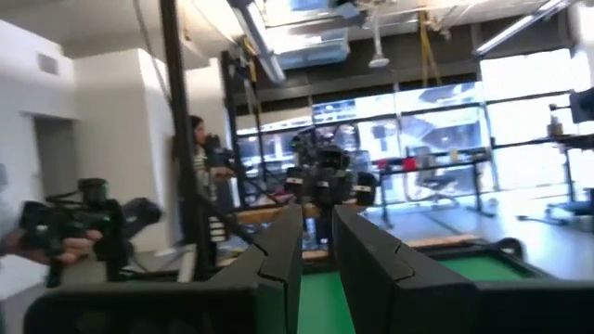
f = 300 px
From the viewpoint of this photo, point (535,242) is 281.5 cm away.
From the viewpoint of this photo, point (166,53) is 74.5 cm away.
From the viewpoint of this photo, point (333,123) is 492.9 cm away.
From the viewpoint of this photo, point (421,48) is 465.2 cm away.
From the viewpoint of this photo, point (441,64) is 461.4 cm away.
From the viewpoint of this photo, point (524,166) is 444.7 cm away.
